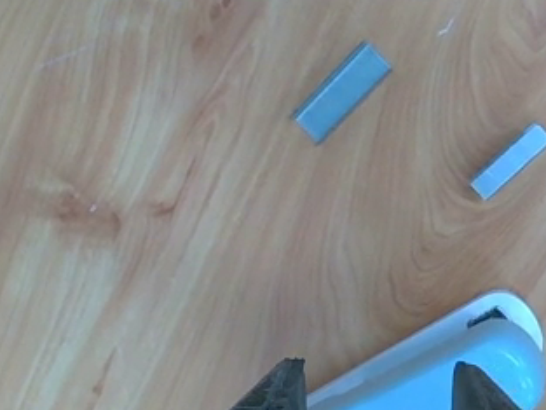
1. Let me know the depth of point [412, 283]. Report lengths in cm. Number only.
26
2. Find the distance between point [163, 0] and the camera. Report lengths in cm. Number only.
27
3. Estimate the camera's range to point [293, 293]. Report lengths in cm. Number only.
27
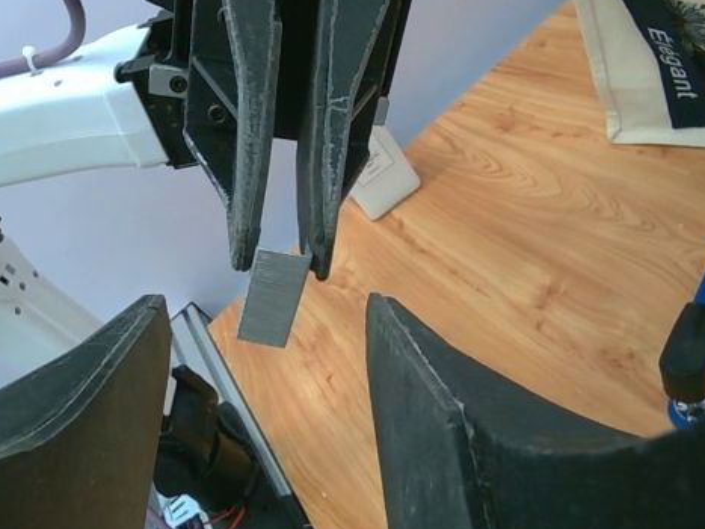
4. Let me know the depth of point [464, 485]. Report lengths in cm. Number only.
7
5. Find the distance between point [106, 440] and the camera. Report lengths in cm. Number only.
9
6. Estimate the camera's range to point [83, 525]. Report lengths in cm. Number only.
8
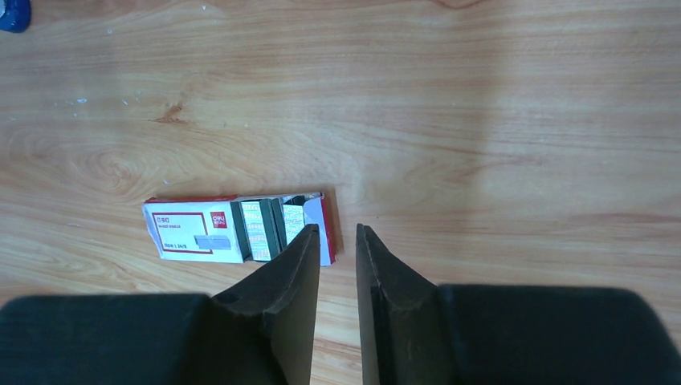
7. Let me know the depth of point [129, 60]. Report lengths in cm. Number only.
20
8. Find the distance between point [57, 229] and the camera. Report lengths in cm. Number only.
27
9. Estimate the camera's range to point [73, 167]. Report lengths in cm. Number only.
25
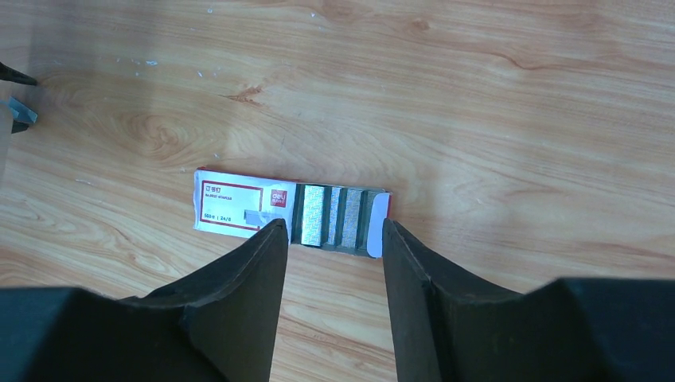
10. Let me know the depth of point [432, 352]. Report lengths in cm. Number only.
7
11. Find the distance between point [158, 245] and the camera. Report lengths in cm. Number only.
24
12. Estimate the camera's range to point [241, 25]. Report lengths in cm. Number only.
21
